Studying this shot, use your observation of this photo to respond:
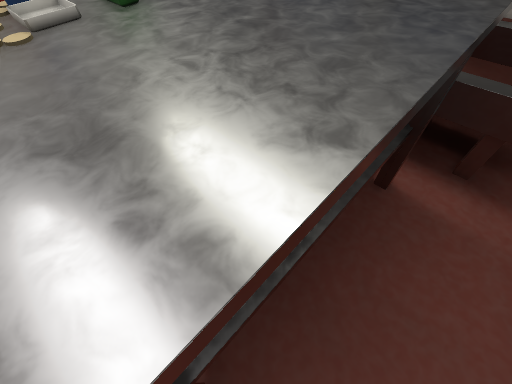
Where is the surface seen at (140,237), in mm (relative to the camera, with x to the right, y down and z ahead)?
(-118, 47, 250)

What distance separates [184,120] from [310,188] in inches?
8.53

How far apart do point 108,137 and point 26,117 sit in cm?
16.4

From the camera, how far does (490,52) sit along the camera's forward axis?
4.914ft

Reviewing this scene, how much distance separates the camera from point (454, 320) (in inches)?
37.14

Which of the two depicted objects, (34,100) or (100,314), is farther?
(34,100)

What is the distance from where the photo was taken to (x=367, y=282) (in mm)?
1042

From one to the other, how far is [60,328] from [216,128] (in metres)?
0.274

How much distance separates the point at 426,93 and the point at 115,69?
21.91 inches

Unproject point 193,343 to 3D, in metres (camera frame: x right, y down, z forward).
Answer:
(-0.051, 0.123, 0.198)

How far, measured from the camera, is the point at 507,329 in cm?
91.8

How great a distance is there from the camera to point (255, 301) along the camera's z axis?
0.640m

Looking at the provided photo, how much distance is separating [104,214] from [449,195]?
1568 millimetres

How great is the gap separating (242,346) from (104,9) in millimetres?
1189

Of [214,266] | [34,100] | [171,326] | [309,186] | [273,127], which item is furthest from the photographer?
[34,100]

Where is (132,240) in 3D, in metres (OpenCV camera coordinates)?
(-0.125, 0.049, 0.249)

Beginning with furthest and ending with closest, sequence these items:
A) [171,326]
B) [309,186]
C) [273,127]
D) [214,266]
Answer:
1. [273,127]
2. [309,186]
3. [214,266]
4. [171,326]

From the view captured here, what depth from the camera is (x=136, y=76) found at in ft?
1.492

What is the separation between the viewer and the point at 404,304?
3.231ft

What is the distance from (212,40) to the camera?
53.8 centimetres

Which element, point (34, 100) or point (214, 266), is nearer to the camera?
point (214, 266)

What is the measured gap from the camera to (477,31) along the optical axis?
509 millimetres
